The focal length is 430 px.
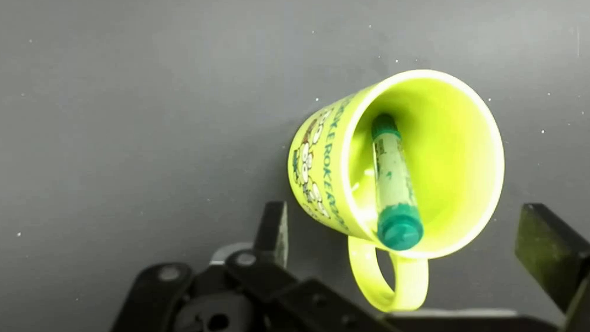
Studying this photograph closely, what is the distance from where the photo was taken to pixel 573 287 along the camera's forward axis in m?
0.123

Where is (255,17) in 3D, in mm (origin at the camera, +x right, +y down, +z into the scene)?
(-24, -92, 270)

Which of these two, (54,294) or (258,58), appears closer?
(54,294)

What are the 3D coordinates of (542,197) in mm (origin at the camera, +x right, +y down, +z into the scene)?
(197, 25, 331)

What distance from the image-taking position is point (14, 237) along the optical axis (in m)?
0.234

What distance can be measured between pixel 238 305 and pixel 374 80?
0.213 metres

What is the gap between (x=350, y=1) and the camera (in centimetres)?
28.8

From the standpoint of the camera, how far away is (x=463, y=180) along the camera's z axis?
0.730ft

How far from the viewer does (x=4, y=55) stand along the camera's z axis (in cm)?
23.4

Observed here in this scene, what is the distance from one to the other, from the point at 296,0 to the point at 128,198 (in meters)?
0.159

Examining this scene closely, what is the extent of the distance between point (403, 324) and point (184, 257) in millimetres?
188

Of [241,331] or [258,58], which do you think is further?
[258,58]

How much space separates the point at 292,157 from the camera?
0.263 meters

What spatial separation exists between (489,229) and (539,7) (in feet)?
0.594

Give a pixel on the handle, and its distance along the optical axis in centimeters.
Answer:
(413,284), 20.7 centimeters

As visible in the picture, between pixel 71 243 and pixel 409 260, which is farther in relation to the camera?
pixel 71 243

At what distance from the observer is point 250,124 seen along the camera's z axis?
0.880 ft

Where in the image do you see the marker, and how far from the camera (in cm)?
[395, 180], 19.7 cm

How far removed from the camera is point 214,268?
0.398 feet
